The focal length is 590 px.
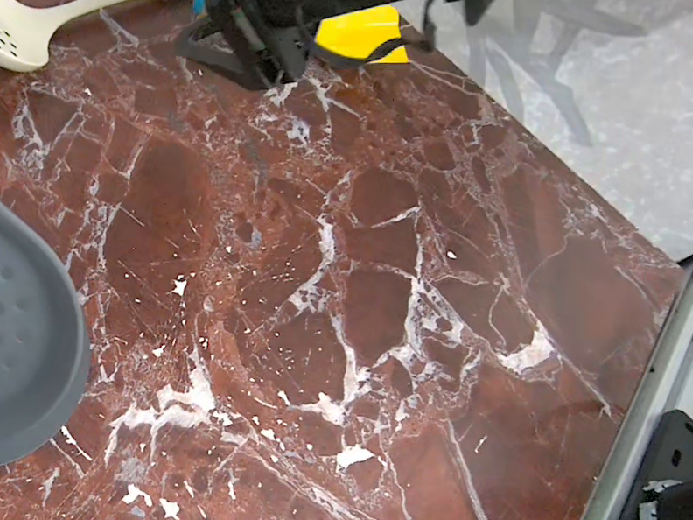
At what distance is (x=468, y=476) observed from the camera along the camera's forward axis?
445mm

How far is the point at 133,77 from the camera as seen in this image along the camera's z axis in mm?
466

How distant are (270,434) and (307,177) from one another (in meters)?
0.212

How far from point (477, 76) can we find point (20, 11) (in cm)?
49.0

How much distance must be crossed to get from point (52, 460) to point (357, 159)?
0.354m

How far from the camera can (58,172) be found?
388 millimetres

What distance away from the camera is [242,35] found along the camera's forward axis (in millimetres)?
360

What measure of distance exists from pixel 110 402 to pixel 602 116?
576 millimetres

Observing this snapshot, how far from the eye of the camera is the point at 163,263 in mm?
397

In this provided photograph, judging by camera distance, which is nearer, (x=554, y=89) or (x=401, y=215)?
(x=401, y=215)

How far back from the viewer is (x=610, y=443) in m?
0.530

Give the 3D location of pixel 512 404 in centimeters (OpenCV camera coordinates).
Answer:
(11.7, 10.6, 50.0)

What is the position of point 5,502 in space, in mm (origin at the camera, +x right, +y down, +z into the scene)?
(-179, 121, 270)

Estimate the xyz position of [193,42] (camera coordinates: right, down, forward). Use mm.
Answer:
(-106, -139, 415)

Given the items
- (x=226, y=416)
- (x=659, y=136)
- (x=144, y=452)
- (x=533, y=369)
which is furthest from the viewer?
(x=659, y=136)

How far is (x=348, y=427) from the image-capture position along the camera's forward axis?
41.2 cm

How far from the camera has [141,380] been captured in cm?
34.8

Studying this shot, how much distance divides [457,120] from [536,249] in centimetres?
13.7

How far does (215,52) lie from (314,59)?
7.58 inches

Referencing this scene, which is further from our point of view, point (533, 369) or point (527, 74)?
point (527, 74)

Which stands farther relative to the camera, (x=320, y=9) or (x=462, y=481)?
(x=462, y=481)

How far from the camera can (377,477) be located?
40.5cm

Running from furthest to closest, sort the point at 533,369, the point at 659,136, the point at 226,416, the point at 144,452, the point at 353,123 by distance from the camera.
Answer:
the point at 659,136 → the point at 353,123 → the point at 533,369 → the point at 226,416 → the point at 144,452
